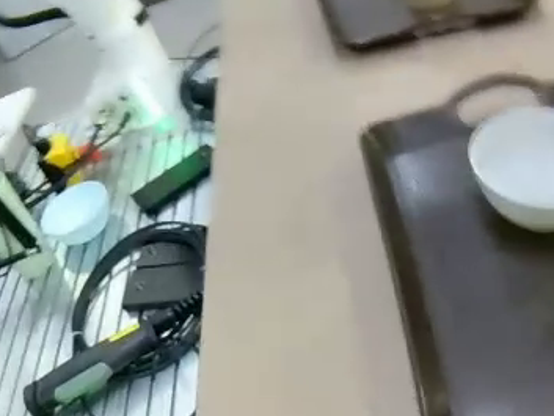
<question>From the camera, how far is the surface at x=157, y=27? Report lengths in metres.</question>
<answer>3.530 metres</answer>
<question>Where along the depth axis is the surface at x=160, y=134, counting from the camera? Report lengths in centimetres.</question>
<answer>98.5 centimetres</answer>
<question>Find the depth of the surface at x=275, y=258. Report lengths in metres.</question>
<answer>0.489 metres</answer>
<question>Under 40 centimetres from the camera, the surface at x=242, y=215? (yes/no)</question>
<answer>No</answer>
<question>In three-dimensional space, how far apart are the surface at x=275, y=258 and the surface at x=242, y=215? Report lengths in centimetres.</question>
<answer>7.2 centimetres</answer>
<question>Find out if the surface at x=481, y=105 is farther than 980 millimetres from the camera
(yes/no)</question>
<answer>No</answer>
